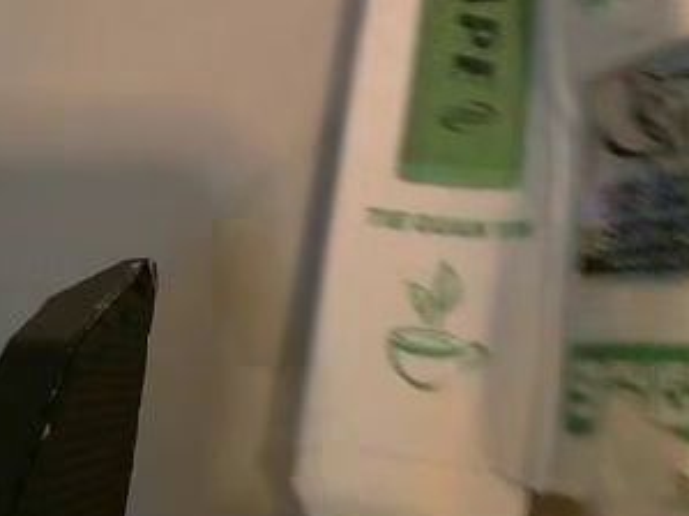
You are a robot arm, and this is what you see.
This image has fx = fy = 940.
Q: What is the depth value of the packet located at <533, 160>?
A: Approx. 11.1 cm
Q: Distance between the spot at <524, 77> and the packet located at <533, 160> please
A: Approx. 1.1 cm
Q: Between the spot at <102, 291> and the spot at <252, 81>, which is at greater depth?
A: The spot at <252, 81>
